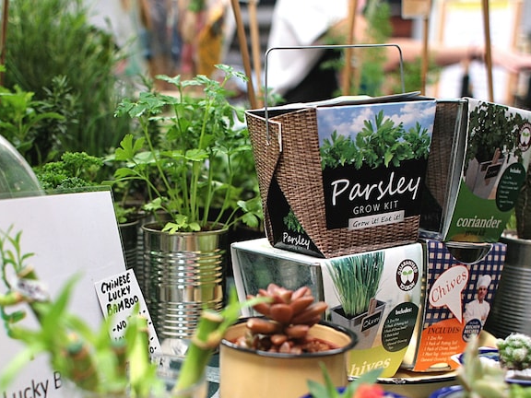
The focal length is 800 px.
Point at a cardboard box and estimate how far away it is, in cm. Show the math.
Pixel: (342, 277)
Opposite edges: (232, 250), (419, 321)
Size in pixels = √((419 − 232)² + (321 − 250)²) = 200 px
Actual size ≈ 20.2 cm
Depth = focal length × actual size / size in pixels = 800 × 20.2 / 200 = 80.8 cm
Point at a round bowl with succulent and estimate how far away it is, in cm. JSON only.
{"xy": [282, 361], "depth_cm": 62.3}
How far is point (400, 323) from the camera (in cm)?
82.5
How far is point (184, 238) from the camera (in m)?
0.857
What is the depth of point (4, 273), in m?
0.661
